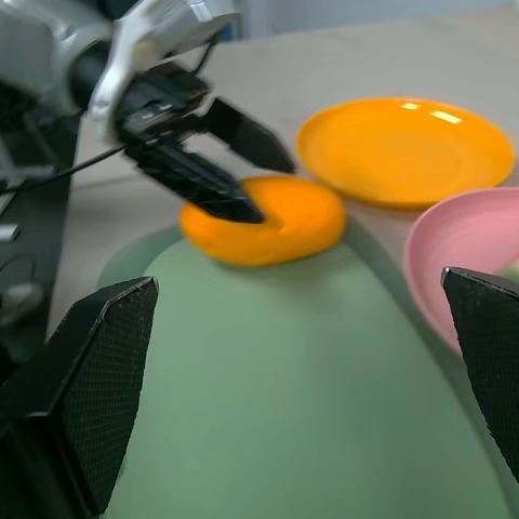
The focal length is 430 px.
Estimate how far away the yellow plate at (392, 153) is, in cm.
38.0
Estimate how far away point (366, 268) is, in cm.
29.6
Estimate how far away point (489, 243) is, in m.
0.303
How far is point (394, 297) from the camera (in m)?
0.276
